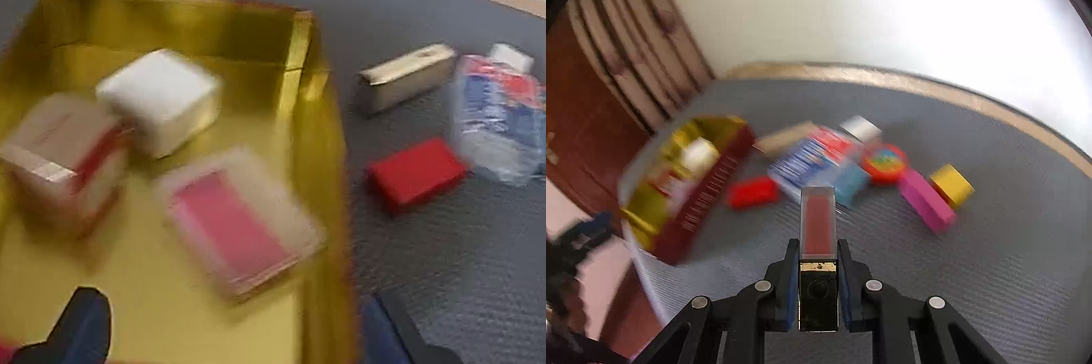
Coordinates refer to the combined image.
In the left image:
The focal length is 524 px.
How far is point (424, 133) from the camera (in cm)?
32.2
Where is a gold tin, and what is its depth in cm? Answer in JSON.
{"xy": [312, 98], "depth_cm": 29.6}
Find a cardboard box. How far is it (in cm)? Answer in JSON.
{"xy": [66, 166], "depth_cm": 21.3}
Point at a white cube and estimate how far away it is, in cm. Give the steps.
Position in the image: (160, 98)
Edge pixels: (134, 61), (197, 134)
Size in pixels = √((197 - 134)² + (134 - 61)²) = 96 px
Physical size ≈ 5.4 cm
Depth = focal length × physical size / size in pixels = 524 × 5.4 / 96 = 29.5 cm
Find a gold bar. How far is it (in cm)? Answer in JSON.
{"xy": [406, 78], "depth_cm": 32.4}
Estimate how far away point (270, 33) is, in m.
0.33
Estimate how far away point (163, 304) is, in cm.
22.6
